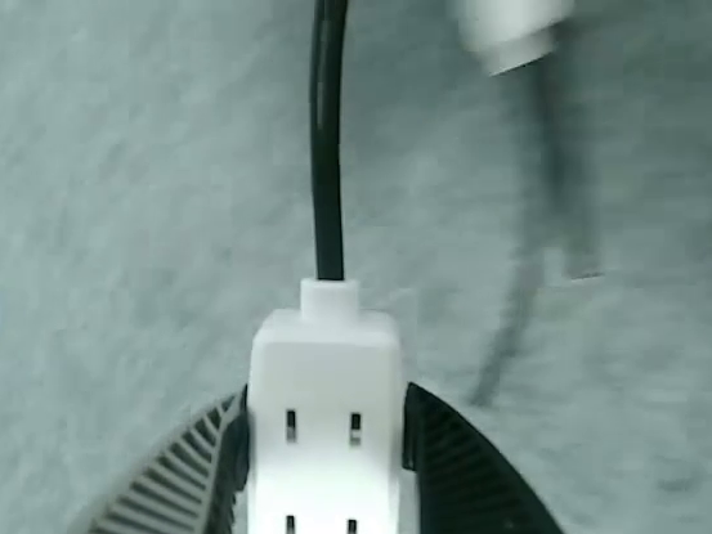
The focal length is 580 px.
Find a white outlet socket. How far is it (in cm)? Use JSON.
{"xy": [321, 449], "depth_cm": 11.5}
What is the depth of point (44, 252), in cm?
29.9
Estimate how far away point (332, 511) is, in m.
0.117
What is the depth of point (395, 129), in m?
0.229
